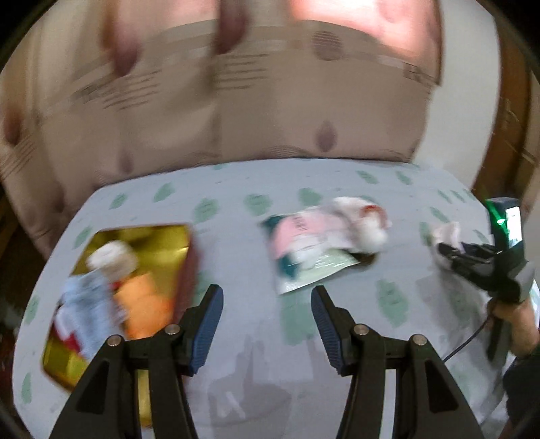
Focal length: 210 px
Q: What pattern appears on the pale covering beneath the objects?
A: Green leaf shapes.
Q: Of the point at <205, 61> and the point at <114, 206>, which sits deeper in the scene? Tell me briefly.
A: The point at <114, 206> sits farther back.
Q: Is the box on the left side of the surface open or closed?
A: It is open.
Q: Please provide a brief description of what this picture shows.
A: Black gripper fingers extend over a pale, leaf-patterned surface that holds a yellow-lined box of soft-looking items and a small cluster of other soft-looking items, while a hand holds a black device at the right.
Q: What distance is the gold tray located at <169, 233> from the camera at? Tell me briefly.
A: Somewhere near 0.256 metres.
Q: Can you tell how far the orange toy located at <145, 304> is from the camera? Tell me briefly.
A: The orange toy located at <145, 304> sits about 0.172 metres away.
